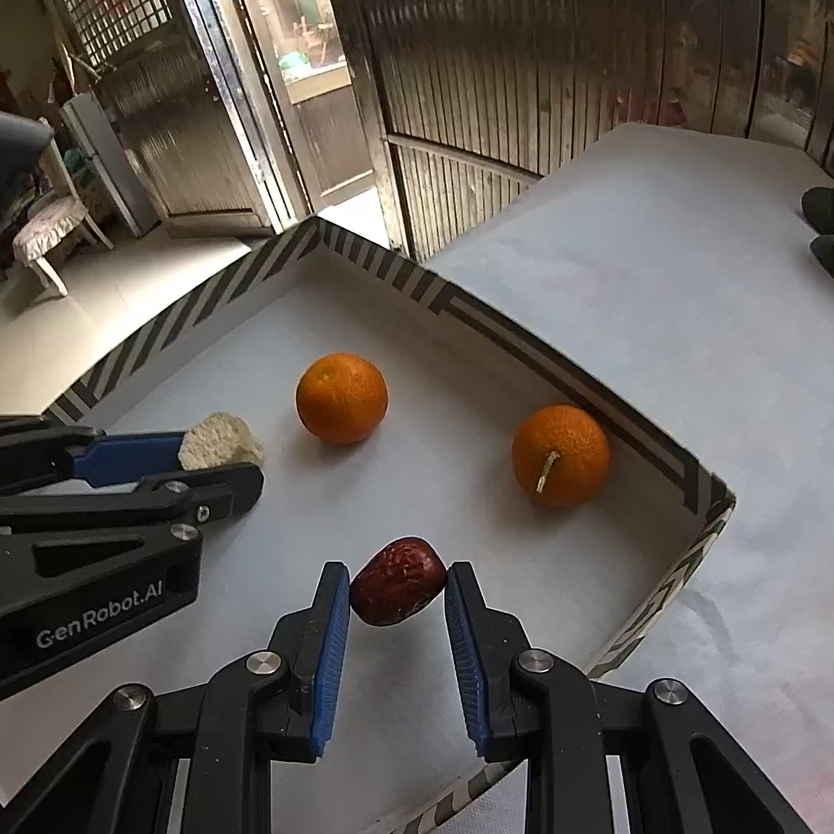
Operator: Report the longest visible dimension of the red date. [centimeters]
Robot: 2.7 cm
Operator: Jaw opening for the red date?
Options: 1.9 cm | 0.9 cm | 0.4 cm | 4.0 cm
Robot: 1.9 cm
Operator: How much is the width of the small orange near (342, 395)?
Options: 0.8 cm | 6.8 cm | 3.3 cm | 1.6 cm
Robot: 3.3 cm
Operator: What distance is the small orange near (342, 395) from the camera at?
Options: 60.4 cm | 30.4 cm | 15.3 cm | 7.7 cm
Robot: 15.3 cm
